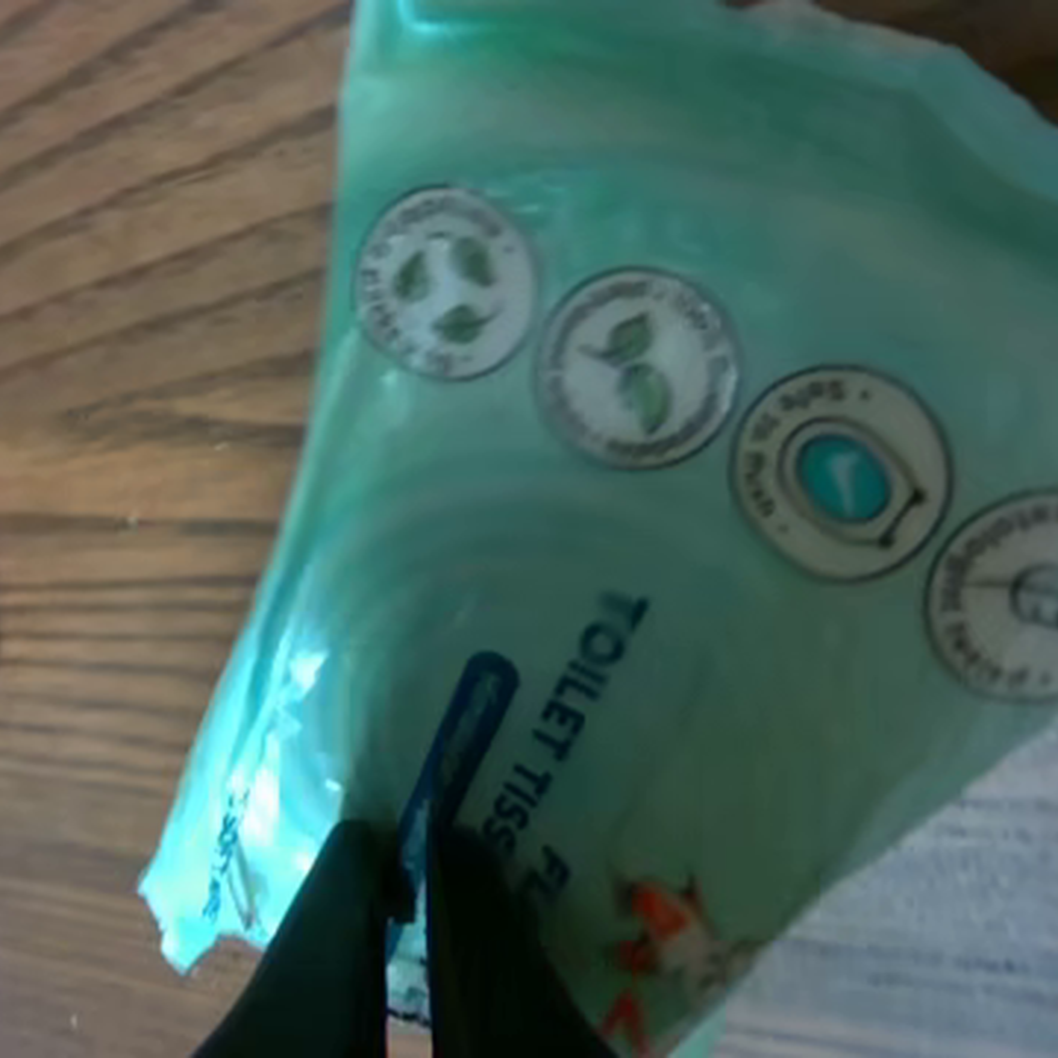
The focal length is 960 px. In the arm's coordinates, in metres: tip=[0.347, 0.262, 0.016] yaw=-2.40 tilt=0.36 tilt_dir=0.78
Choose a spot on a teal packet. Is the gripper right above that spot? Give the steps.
Teal packet: pixel (683, 648)
Spot straight below the gripper: (433, 875)
Offset right in the image ≈ 0.021 m
Offset up in the image ≈ 0.031 m
Image right, in the arm's axes = (cos(yaw), sin(yaw)) = (cos(-2.40), sin(-2.40)) = (-0.737, -0.675)
Image up, in the arm's axes = (-sin(yaw), cos(yaw)) = (0.675, -0.737)
Move = offset right × image right + offset up × image up = 0.021 × (-0.737, -0.675) + 0.031 × (0.675, -0.737) = (0.005, -0.037) m
Target = tip + move = (0.347, 0.262) + (0.005, -0.037) = (0.352, 0.225) m
Distance to move = √(0.005² + (-0.037)²) = 0.037 m
Lined up (within 0.02 m)? 0.037 ≥ 0.02, so no
